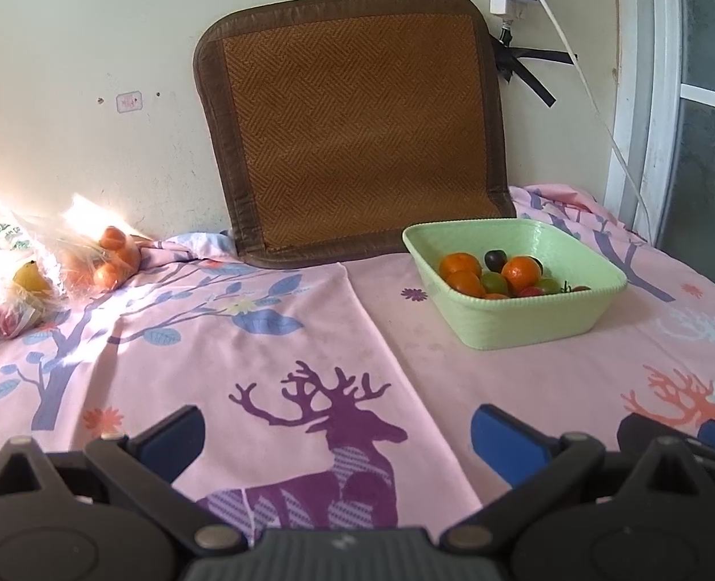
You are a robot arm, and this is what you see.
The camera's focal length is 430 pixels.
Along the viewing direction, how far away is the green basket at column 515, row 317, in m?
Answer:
roughly 0.297 m
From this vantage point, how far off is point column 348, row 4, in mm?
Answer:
roughly 438 mm
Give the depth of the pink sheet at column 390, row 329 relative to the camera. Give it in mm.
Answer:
roughly 354 mm
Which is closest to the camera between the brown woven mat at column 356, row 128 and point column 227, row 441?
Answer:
point column 227, row 441
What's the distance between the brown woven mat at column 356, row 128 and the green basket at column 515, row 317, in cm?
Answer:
roughly 33.2 cm
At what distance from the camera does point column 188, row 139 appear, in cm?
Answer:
roughly 48.4 cm
